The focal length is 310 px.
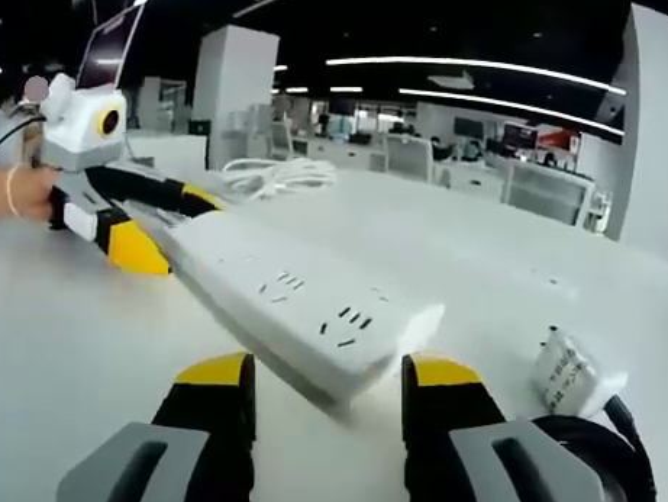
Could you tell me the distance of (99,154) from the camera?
0.698 ft

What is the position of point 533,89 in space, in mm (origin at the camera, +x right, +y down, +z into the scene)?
(3199, -2467, 3596)

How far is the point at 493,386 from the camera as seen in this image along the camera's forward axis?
14.5 centimetres

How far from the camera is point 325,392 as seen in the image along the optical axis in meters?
0.14

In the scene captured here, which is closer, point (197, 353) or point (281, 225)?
point (197, 353)

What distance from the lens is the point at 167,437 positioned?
5.9 centimetres

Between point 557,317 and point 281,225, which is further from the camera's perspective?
point 281,225

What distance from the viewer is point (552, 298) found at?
253 millimetres

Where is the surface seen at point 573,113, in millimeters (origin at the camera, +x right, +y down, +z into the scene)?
(3827, -2059, 3402)

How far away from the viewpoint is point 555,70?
9.571 ft

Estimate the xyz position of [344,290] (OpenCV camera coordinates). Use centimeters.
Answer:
(0.5, 2.1, 16.2)

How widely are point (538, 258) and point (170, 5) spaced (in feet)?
15.74

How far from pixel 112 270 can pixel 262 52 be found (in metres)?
4.77

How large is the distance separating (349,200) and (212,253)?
13.46 inches

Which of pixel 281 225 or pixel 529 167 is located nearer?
pixel 281 225

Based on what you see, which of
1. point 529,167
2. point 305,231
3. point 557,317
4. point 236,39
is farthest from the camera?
point 236,39

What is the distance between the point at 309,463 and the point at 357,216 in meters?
0.36

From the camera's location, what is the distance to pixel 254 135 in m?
3.40

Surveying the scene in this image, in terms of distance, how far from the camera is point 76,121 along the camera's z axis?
17.6 cm

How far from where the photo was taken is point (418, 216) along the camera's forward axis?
0.48m

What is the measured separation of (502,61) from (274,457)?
4.80 m

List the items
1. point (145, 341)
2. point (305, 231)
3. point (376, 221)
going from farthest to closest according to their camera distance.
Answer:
point (376, 221) → point (305, 231) → point (145, 341)

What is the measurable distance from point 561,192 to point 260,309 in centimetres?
141.3
